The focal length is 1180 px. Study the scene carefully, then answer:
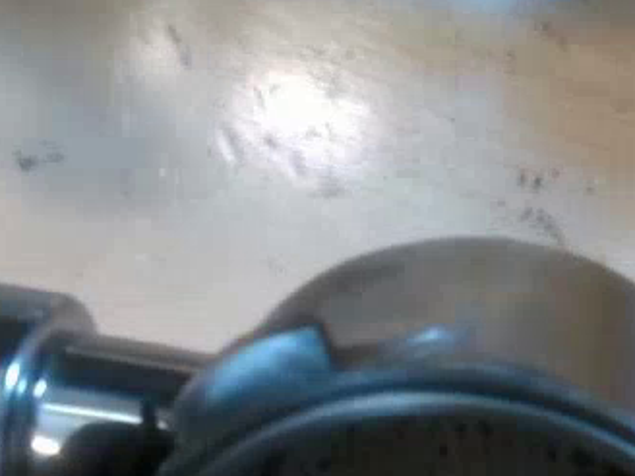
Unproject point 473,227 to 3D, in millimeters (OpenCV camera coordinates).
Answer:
(35, -2, 267)

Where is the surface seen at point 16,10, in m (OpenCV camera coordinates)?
(-0.068, -0.052, 0.282)

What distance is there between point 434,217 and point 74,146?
8.8 centimetres

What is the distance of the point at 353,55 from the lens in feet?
0.861

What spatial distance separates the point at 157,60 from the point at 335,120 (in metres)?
0.043

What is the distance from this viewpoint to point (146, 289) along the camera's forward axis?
0.297 m

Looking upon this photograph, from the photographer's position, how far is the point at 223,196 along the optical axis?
0.927ft

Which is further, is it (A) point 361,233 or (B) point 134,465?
(A) point 361,233

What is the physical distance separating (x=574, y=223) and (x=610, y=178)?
1.3cm

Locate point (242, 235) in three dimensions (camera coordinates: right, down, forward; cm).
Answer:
(-1.8, -0.1, 28.4)

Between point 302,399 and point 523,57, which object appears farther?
point 523,57

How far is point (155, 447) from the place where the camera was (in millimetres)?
103

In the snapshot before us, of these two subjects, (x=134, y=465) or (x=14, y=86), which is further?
(x=14, y=86)

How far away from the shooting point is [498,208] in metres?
0.264

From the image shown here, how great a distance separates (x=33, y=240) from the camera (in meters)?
0.301

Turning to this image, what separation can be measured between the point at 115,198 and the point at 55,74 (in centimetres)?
3.2

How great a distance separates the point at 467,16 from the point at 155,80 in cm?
7.4

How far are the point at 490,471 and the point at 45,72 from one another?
0.651 ft

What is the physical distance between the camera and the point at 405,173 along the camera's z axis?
26.7cm

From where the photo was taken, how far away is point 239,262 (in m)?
0.287

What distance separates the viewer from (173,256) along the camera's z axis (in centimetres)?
29.2
